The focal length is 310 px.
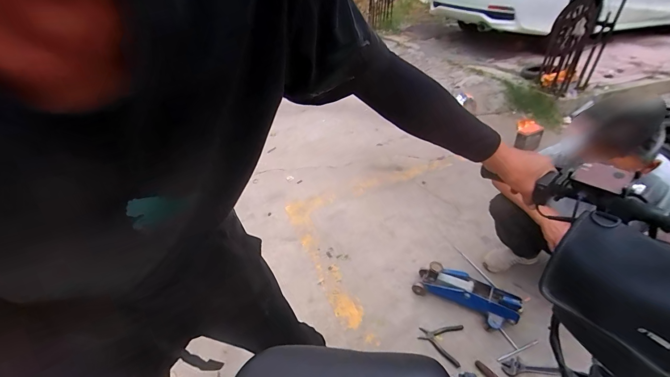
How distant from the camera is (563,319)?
56.5 cm

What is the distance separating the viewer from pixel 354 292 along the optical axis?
4.566 feet

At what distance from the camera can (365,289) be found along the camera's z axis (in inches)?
55.26

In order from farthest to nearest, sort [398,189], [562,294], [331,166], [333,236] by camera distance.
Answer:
[331,166] → [398,189] → [333,236] → [562,294]

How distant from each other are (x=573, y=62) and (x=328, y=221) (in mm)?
1923

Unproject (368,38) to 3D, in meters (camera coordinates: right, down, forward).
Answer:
(0.038, -0.173, 0.354)

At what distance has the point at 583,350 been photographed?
1051mm

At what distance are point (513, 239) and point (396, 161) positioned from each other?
1051mm

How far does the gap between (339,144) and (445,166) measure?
0.825 m

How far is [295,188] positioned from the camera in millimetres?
2037

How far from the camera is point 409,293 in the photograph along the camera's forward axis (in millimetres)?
1372

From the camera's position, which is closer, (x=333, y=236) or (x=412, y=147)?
(x=333, y=236)

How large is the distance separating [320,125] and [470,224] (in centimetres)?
140.6

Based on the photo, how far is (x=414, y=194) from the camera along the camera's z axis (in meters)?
1.942

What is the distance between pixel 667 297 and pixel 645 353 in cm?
9.4

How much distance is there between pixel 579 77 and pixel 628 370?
2389 mm

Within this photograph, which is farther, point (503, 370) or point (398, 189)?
point (398, 189)

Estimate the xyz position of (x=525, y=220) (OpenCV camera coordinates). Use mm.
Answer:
(737, 125, 1191)

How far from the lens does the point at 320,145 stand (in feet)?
7.859

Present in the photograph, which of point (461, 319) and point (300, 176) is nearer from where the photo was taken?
point (461, 319)

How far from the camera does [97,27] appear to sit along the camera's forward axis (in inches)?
6.93

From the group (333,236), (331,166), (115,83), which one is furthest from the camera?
(331,166)

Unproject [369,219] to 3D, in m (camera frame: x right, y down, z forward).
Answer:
(0.200, 0.177, 1.782)
